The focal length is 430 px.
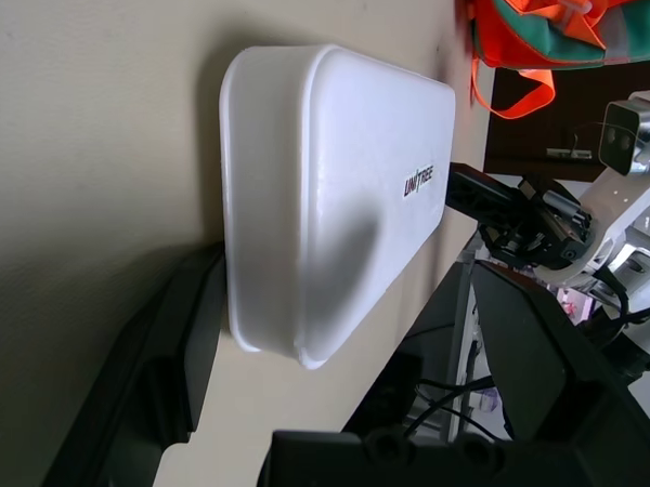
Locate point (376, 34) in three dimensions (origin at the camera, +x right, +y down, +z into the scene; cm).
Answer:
(2.5, -10.2, 20.8)

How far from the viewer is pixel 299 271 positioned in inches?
4.42

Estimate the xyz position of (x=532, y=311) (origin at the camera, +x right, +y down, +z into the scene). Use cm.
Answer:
(4.5, 1.5, 9.4)

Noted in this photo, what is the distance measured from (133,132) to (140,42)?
2.0cm

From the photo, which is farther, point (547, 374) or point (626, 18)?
point (626, 18)

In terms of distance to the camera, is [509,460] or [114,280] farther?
[114,280]

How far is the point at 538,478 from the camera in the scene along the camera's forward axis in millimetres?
59

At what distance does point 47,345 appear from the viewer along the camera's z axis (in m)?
0.087

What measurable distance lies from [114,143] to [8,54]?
24mm

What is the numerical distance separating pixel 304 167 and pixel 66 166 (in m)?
0.050

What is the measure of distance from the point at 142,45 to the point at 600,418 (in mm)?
119

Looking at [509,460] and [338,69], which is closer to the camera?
[509,460]

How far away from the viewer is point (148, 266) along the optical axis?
10.7 cm

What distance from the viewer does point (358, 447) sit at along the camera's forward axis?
6.1 cm

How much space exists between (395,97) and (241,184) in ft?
0.205

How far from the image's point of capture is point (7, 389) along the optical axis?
8.1 centimetres

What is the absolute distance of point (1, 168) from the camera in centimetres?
7.4

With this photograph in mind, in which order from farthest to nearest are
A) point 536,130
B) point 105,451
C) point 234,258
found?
point 536,130 → point 234,258 → point 105,451

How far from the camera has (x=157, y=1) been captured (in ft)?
0.313

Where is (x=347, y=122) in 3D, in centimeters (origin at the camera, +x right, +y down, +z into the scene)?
(0.5, -3.0, 10.7)

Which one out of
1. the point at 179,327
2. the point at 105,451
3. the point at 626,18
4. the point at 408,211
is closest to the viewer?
the point at 105,451

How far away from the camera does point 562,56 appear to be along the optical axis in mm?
340

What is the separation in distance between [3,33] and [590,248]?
0.343 meters
